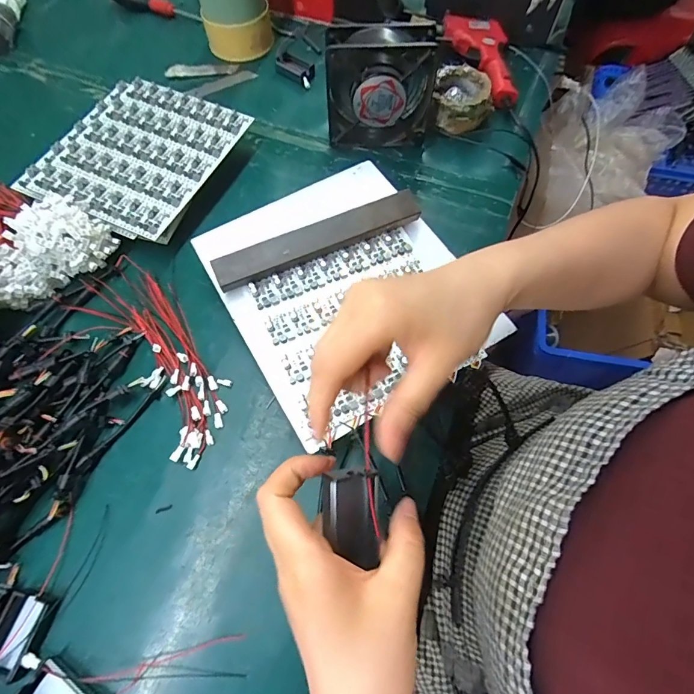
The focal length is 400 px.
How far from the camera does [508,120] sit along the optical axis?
50.7cm

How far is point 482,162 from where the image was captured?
0.496 metres

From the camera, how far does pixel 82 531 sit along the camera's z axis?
13.14 inches

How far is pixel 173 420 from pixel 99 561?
0.122m

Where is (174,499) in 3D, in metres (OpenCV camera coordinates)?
(-0.147, 0.130, 0.343)

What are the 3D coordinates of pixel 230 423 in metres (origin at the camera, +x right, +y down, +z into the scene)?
(-0.108, 0.071, 0.371)

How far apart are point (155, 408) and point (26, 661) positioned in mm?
196

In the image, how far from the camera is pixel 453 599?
357 millimetres

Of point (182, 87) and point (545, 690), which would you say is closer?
point (545, 690)

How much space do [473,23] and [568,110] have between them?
265mm

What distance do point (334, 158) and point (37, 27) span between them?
53.0cm

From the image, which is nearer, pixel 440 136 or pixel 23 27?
pixel 440 136

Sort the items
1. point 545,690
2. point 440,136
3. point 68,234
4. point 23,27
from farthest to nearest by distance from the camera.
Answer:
point 23,27 → point 440,136 → point 68,234 → point 545,690

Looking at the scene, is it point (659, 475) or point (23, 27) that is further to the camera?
point (23, 27)

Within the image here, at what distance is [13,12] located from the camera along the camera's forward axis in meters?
0.587

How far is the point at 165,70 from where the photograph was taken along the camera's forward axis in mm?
556

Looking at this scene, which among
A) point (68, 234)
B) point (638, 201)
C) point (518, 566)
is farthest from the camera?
point (68, 234)

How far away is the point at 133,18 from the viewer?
2.003ft

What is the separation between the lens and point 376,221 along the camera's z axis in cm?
40.2

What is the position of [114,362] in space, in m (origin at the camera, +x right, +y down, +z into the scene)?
(-0.221, 0.015, 0.381)

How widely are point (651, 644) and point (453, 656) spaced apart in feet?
0.858

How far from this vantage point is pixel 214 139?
471 millimetres

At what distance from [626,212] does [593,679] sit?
290mm
